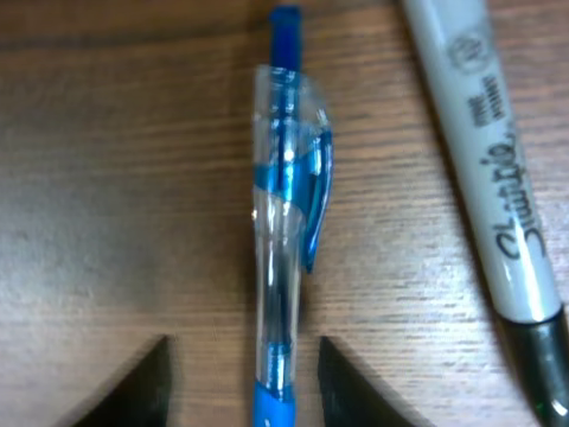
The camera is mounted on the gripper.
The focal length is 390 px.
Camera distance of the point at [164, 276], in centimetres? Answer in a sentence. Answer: Relative to the camera, the point at [164, 276] sits at a depth of 9.9 cm.
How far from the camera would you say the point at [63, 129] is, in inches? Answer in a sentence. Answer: The range from the camera to the point at [63, 129] is 3.3 in.
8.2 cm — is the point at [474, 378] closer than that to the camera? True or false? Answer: false
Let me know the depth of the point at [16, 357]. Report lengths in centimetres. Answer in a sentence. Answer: In camera coordinates, the point at [16, 357] has a depth of 11.4 cm.
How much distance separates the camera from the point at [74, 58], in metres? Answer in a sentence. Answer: The point at [74, 58] lies at roughly 0.077 m from the camera.
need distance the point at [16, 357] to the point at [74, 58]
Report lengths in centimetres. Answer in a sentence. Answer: A straight line from the point at [16, 357] to the point at [74, 58] would be 9.6 cm long.
